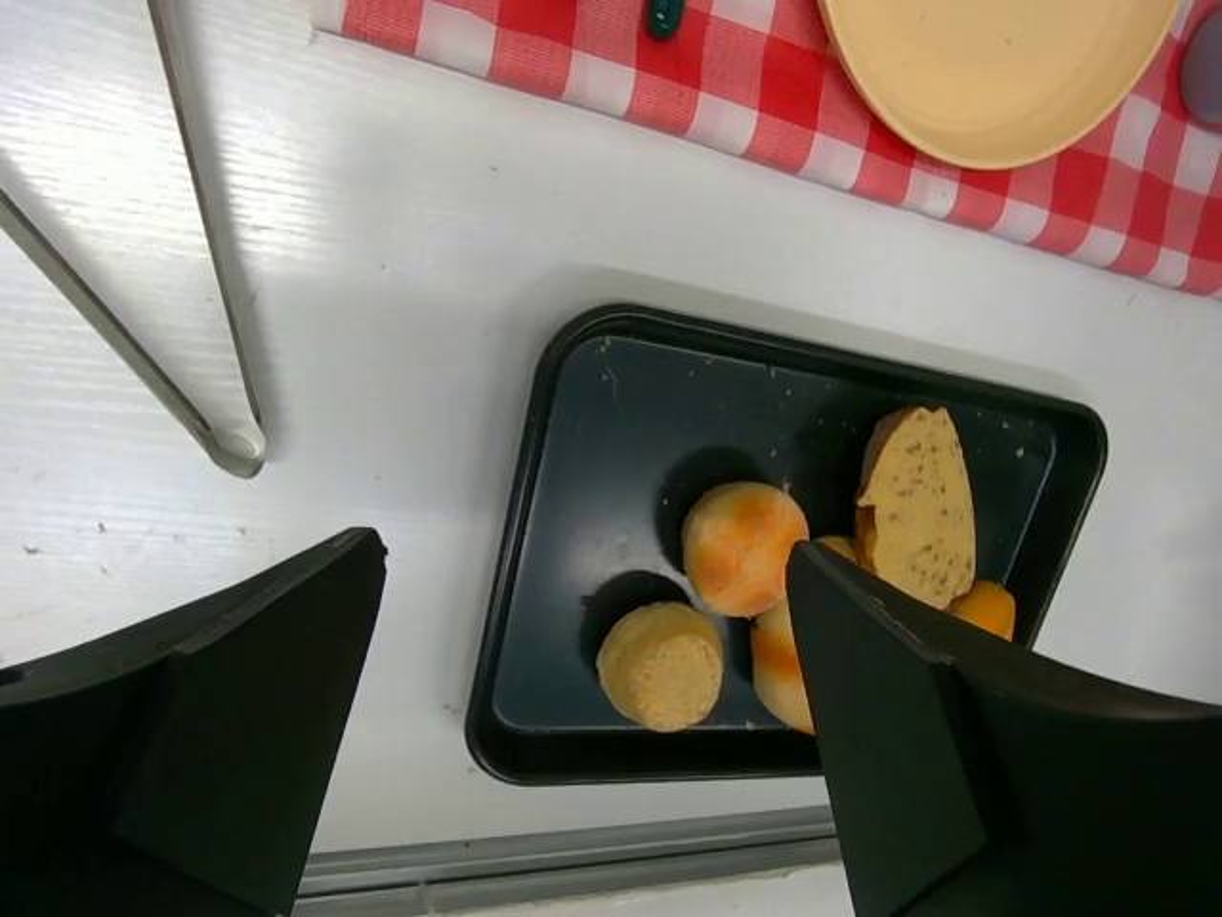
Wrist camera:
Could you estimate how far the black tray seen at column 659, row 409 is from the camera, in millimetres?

About 353 millimetres

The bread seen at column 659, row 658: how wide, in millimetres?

About 63 millimetres

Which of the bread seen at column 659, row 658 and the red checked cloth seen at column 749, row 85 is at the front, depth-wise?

The red checked cloth

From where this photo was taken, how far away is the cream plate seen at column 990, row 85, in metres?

About 0.345 metres

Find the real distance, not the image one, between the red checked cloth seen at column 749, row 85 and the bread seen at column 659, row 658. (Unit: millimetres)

About 255 millimetres

